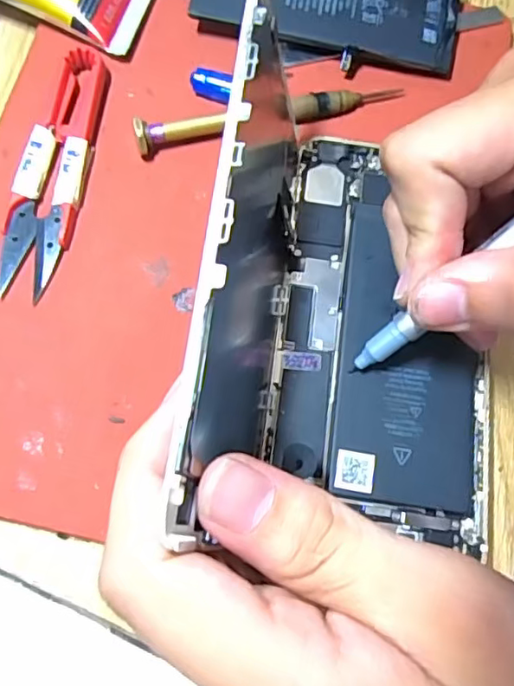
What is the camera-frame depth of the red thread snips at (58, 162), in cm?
21.7
